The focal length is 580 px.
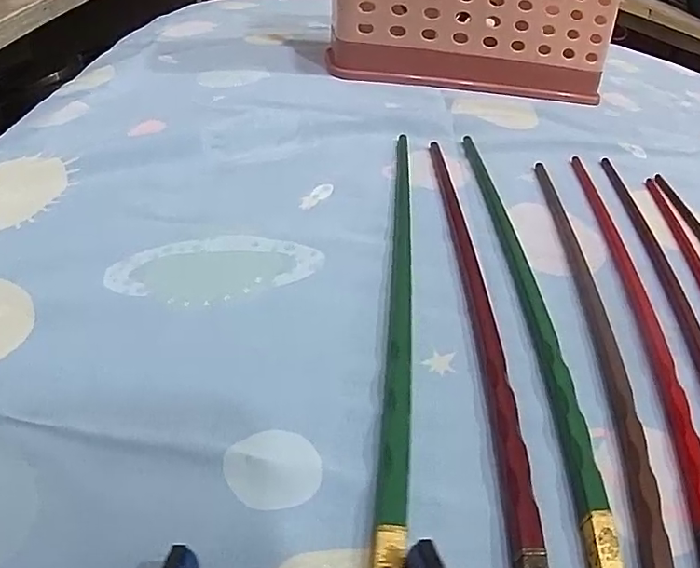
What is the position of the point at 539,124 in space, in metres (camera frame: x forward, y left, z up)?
(0.307, -0.107, 0.094)

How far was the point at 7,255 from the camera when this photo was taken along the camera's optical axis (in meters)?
0.197

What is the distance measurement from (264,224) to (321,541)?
0.411 feet

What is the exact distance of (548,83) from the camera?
0.351 metres

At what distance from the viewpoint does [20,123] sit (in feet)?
0.966

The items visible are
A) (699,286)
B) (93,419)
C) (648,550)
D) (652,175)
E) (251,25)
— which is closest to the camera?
(648,550)

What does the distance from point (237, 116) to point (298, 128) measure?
0.035m

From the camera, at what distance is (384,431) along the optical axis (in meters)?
0.146

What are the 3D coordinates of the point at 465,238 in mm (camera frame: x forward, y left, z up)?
(212, -43, 18)

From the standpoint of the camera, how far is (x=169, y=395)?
0.495 feet

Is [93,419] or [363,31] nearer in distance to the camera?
[93,419]

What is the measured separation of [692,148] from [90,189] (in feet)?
1.166

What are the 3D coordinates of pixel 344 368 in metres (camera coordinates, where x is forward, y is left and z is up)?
(0.163, 0.002, -0.024)

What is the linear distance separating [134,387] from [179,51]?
1.010 ft

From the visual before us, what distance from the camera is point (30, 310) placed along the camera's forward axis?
0.570 feet

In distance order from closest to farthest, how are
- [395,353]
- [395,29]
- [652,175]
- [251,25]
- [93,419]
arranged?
[93,419] < [395,353] < [652,175] < [395,29] < [251,25]

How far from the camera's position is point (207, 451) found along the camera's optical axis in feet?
0.452

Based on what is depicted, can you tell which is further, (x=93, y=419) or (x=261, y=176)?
(x=261, y=176)

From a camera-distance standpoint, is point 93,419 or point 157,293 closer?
point 93,419

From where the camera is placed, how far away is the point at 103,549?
0.114 m

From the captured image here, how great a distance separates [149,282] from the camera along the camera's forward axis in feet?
0.611

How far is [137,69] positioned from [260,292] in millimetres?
250

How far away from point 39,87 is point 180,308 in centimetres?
50.7
